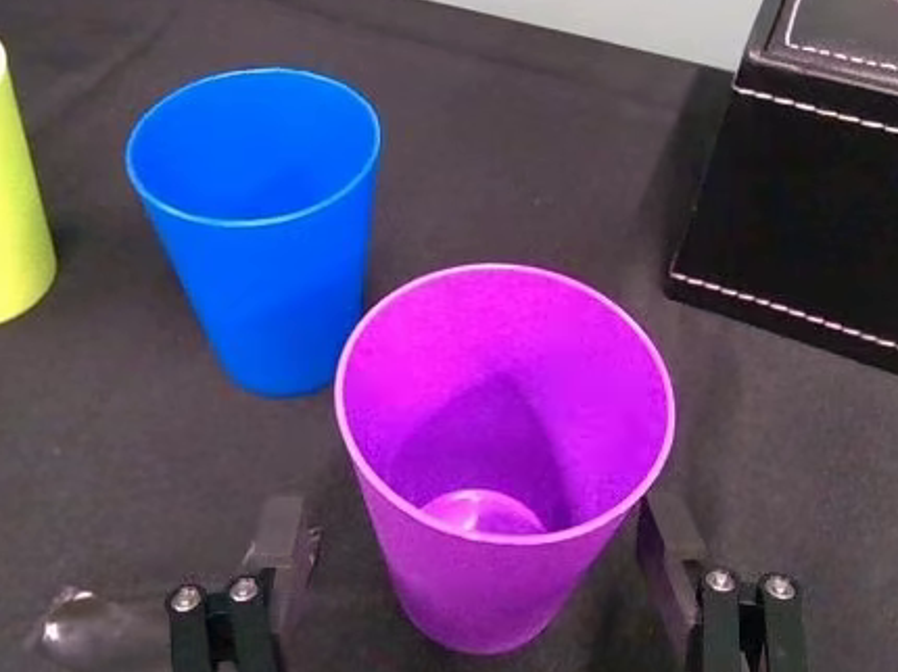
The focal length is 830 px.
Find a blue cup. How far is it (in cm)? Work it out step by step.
Pixel: (253, 163)
Edges: (226, 371), (262, 70)
Size in pixels = √((262 − 226)² + (371 − 70)²) = 303 px
True size ≈ 8.9 cm
Distance = focal length × true size / size in pixels = 830 × 8.9 / 303 = 24.4 cm
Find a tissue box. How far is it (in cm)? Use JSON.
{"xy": [888, 207], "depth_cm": 22.1}
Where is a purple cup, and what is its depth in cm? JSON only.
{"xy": [504, 399], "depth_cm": 20.4}
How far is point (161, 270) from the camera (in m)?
0.29
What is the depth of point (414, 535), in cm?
14.5
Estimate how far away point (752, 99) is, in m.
0.22
